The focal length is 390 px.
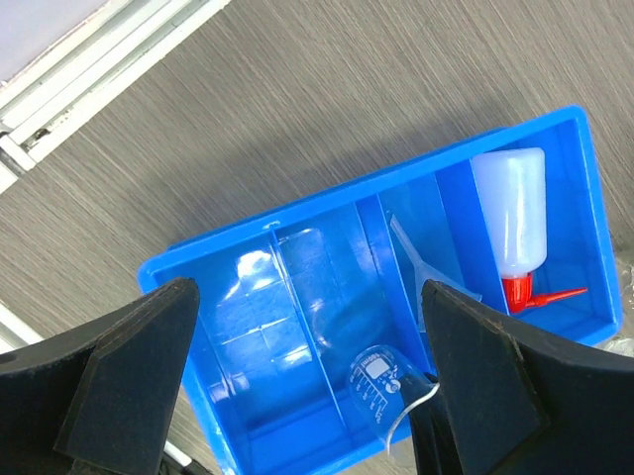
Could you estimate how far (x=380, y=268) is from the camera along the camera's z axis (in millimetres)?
354

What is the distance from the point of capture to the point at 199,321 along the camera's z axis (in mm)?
326

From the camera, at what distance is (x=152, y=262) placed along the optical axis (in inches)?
9.23

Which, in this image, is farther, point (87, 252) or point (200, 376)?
point (87, 252)

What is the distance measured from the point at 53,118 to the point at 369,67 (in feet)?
0.850

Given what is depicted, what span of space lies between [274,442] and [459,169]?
0.274m

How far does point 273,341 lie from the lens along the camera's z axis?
1.142ft

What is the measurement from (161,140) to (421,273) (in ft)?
0.840

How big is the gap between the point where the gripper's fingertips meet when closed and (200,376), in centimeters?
15.3

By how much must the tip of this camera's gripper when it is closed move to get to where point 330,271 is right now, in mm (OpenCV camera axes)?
(15, 11, 202)

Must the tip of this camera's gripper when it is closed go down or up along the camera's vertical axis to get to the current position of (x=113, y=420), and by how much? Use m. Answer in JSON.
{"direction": "down", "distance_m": 0.023}

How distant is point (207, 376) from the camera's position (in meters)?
0.284

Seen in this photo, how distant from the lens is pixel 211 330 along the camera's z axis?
13.14 inches

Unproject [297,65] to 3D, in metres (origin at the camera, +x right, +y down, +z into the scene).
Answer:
(-0.017, -0.146, 0.326)

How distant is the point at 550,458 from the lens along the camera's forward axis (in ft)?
0.240

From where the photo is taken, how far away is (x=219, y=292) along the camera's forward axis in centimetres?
33.1

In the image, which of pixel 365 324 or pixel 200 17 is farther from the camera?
pixel 365 324

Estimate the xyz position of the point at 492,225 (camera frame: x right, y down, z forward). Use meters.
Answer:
(0.150, -0.012, 0.333)

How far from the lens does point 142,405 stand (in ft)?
0.334

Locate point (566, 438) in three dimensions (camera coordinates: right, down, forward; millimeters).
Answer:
(43, 35, 67)

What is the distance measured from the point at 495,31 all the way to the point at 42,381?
0.427 metres

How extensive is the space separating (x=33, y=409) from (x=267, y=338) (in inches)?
11.44

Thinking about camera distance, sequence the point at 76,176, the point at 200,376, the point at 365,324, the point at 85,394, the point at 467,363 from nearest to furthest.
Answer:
the point at 85,394 → the point at 467,363 → the point at 200,376 → the point at 76,176 → the point at 365,324

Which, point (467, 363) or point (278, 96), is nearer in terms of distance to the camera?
point (467, 363)

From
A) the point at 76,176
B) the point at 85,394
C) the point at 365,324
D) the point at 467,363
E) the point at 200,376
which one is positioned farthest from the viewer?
the point at 365,324

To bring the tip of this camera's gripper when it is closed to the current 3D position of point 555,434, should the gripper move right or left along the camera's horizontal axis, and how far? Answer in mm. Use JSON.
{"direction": "right", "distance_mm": 46}
